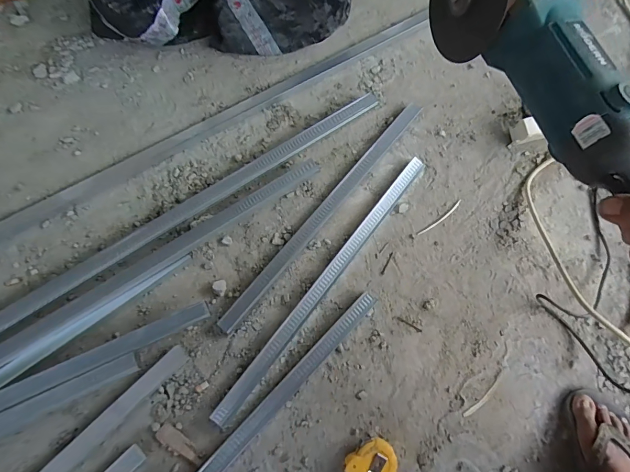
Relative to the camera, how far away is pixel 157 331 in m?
0.63

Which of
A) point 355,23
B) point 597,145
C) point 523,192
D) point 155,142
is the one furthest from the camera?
point 355,23

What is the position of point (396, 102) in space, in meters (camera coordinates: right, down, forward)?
(0.180, -0.293, 0.800)

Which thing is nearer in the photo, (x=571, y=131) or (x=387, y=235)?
(x=571, y=131)

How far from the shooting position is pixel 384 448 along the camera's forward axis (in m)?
0.57

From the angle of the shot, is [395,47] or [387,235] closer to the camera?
[387,235]

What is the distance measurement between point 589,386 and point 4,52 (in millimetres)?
1360

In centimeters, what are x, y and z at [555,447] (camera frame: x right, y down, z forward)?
(39.3, 34.6, 57.8)

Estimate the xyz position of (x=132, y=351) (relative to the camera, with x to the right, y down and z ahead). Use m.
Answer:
(-0.290, 0.184, 0.610)

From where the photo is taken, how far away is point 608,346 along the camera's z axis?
0.62 m

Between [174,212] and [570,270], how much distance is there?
0.77m

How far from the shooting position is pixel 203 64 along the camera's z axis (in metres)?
0.84

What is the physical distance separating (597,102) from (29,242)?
0.88 meters

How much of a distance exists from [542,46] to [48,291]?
81.3cm

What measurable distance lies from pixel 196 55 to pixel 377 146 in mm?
460

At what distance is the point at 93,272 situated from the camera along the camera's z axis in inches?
27.70

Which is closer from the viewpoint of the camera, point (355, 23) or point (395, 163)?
point (395, 163)

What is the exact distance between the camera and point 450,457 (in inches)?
22.99

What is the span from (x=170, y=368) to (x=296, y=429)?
0.23 m

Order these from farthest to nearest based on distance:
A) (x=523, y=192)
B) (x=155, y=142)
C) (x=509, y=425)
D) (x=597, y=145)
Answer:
(x=155, y=142), (x=523, y=192), (x=509, y=425), (x=597, y=145)

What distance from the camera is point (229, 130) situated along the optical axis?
2.591 ft

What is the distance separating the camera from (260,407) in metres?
0.62

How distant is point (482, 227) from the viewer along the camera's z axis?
0.71m
